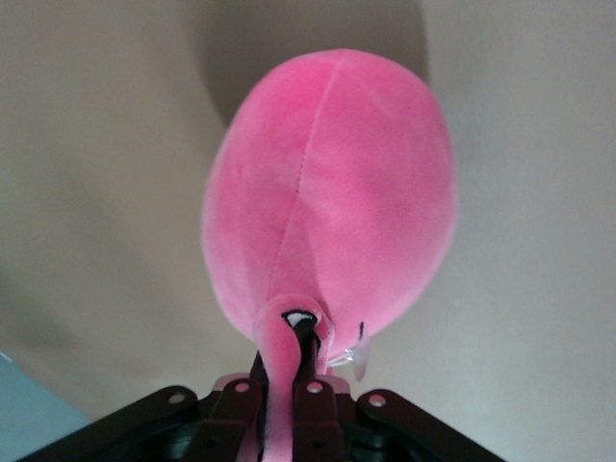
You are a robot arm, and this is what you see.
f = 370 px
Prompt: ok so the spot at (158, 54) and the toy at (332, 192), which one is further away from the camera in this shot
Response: the spot at (158, 54)

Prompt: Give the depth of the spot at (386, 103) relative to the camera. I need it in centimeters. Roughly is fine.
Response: about 17 centimeters

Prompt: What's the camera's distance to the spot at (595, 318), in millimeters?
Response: about 341 millimeters

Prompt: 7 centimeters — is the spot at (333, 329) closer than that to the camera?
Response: no

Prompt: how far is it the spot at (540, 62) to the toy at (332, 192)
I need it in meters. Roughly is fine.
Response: about 0.17 meters

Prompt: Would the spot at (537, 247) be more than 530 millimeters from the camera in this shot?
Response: no

